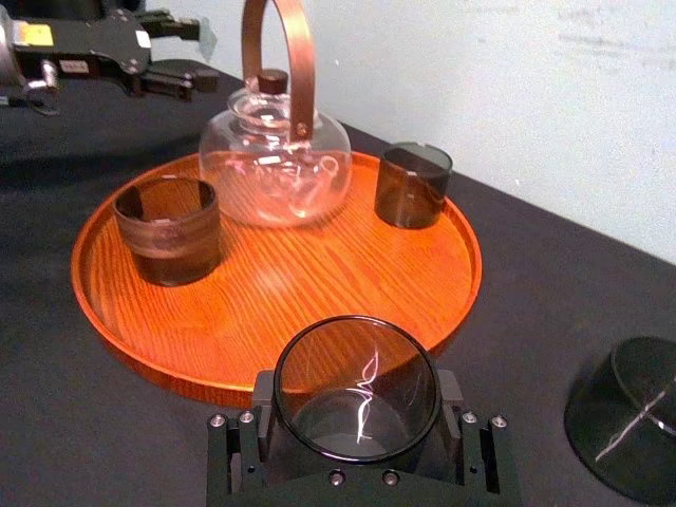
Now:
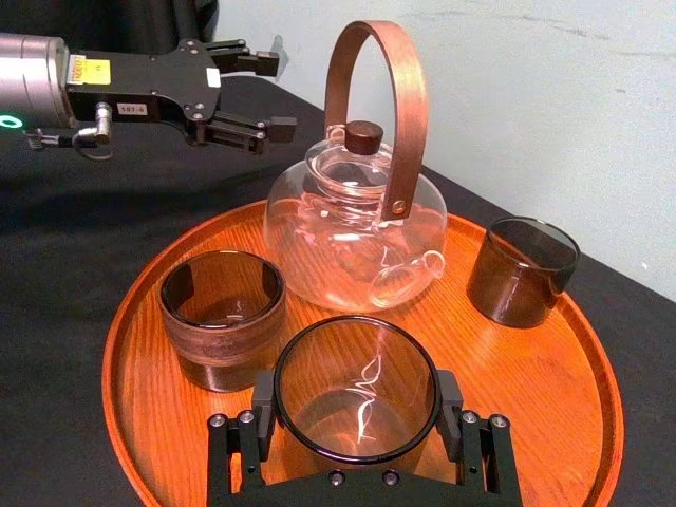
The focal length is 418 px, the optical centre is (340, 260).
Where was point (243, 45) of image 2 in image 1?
[167, 14]
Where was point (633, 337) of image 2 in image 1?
[502, 230]
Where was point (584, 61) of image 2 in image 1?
[453, 19]
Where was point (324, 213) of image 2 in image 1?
[247, 143]
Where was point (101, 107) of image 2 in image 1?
[46, 63]
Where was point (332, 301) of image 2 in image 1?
[261, 218]
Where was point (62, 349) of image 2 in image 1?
[33, 271]
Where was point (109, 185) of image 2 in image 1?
[54, 153]
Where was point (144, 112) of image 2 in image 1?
[85, 69]
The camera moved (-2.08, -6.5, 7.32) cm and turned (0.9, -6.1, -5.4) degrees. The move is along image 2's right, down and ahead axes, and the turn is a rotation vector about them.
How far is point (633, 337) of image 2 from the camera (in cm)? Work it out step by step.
In image 1: (502, 230)
Lens distortion: small
With the camera's turn undone = (502, 230) rotated by (-0.9, 6.1, 5.4) degrees = (557, 254)
Disparity in y = 254 − 337 = -83 px
Pixels from centre = 254 − 260 = -6 px
Depth = (focal length × move down − pixels from centre × move ahead) ÷ disparity = (418 × (-6.5) − (-6) × 7.32) ÷ (-83) = (-2717 − (-43.92)) ÷ (-83) = -2673.08 ÷ (-83) = 32.2 cm
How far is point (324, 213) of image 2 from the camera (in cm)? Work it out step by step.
In image 1: (247, 143)
Lens distortion: small
With the camera's turn undone = (247, 143) rotated by (-0.9, 6.1, 5.4) degrees = (304, 146)
Disparity in y = 146 − 213 = -67 px
Pixels from centre = 146 − 260 = -114 px
Depth = (focal length × move down − pixels from centre × move ahead) ÷ disparity = (418 × (-6.5) − (-114) × 7.32) ÷ (-67) = (-2717 − (-834.48)) ÷ (-67) = -1882.52 ÷ (-67) = 28.1 cm
